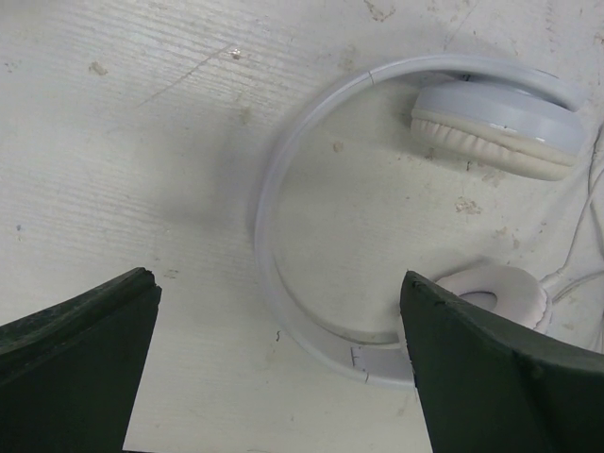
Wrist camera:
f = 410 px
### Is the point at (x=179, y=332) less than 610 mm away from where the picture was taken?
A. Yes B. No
A.

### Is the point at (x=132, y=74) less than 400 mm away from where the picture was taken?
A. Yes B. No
A.

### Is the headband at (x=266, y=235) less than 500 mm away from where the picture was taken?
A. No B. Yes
B.

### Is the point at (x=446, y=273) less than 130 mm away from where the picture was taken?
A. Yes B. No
B.

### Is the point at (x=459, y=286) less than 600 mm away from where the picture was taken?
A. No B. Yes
B.

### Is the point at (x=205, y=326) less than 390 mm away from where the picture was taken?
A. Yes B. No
A.

